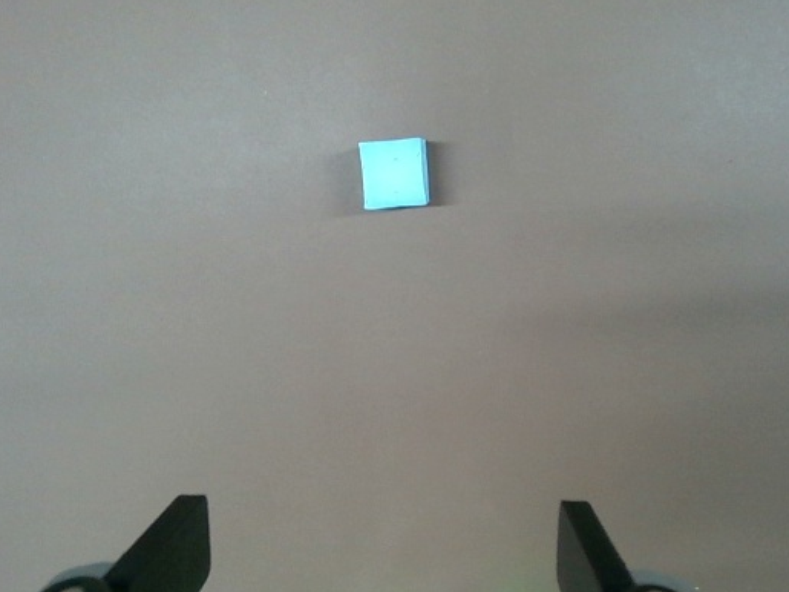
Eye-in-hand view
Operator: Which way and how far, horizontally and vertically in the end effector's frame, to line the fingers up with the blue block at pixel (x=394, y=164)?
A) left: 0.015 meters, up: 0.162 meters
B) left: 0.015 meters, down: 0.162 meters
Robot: A
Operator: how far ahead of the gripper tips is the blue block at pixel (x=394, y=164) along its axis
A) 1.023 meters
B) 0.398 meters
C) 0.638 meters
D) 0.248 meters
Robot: B
